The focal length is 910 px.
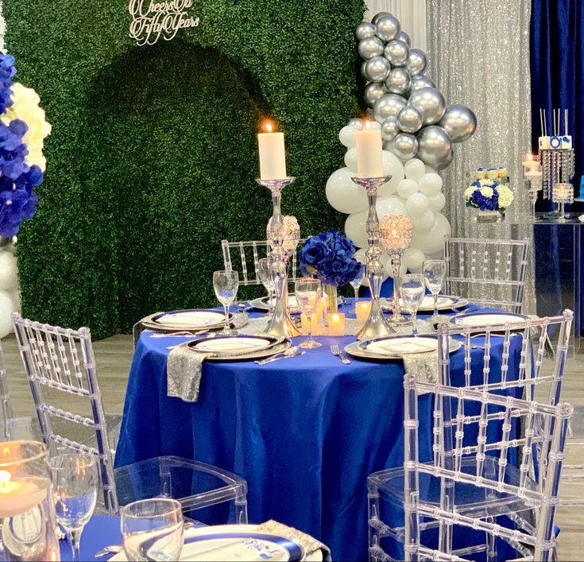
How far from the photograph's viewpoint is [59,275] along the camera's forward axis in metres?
6.88

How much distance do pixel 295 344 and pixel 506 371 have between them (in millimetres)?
698

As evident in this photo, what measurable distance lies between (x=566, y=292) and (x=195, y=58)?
3.25m

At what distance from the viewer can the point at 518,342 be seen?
3121 mm

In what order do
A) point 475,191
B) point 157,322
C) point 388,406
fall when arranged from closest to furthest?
point 388,406 → point 157,322 → point 475,191

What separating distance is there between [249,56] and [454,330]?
14.3 ft

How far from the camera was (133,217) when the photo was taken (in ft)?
23.9

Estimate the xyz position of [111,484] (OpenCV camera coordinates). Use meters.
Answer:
(-0.52, 0.59, 2.63)

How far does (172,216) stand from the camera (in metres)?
7.14

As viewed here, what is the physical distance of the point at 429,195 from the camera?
6.03 meters

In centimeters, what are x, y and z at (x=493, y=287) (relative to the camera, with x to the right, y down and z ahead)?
(152, 5, 682)

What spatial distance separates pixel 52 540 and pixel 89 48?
5.87 m

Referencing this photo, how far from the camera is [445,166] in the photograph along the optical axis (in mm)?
6215

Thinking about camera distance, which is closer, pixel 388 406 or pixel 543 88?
pixel 388 406

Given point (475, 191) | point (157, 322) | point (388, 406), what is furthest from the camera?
point (475, 191)

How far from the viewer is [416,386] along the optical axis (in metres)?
2.01

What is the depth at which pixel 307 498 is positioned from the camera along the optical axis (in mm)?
2705

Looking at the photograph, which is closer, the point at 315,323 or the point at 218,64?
the point at 315,323

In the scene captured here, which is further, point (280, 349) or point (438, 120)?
point (438, 120)

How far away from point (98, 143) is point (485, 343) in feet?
16.2

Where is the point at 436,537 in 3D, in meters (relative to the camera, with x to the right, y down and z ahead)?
(0.45, 0.80, 2.83)

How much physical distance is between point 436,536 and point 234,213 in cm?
444

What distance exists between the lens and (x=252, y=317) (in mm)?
3527
